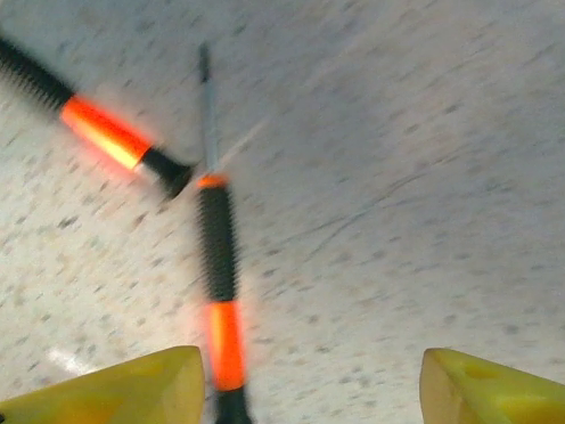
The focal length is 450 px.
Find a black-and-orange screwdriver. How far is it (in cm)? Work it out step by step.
Position in the image: (121, 141)
Edge pixels: (58, 116), (76, 91)
Apparent size = √((76 − 58)² + (116 − 91)²) = 31 px
True size ≈ 1.1 cm
Depth = focal length × true size ÷ apparent size = 450 × 1.1 ÷ 31 = 16.0 cm
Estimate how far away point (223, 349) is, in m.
0.161
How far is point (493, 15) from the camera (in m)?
0.186
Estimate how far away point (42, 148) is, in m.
0.163
